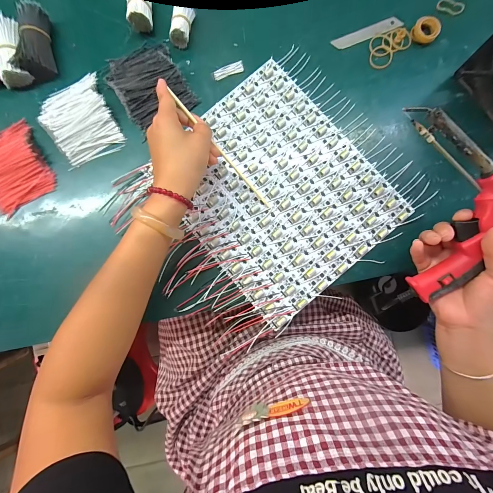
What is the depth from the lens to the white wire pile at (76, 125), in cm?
36.9
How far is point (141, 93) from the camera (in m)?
0.368
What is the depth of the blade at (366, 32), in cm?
37.3
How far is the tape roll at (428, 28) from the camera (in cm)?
36.4
